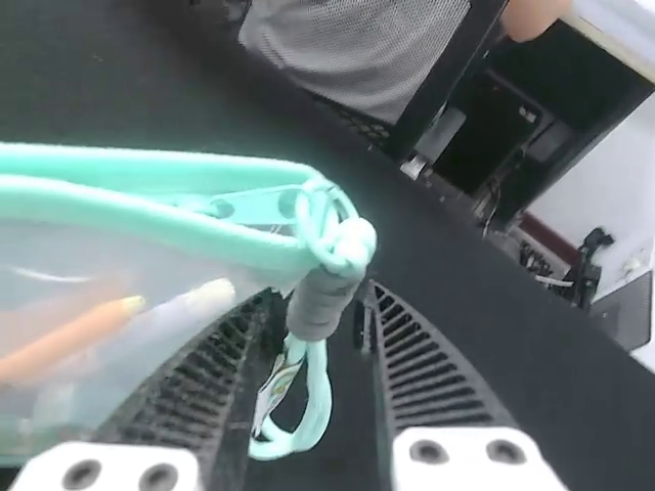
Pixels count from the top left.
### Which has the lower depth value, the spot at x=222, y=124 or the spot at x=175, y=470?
The spot at x=175, y=470.

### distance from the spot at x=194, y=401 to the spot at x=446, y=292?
34.6cm.

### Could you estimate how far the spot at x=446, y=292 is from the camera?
41.4cm.

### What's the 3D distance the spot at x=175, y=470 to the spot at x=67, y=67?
42.2cm.

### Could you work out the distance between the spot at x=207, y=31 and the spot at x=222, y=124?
14.3cm.

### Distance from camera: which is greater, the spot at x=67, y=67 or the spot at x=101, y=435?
The spot at x=67, y=67.

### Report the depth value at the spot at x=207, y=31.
49.7cm.

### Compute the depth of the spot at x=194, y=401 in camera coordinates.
9.3cm.

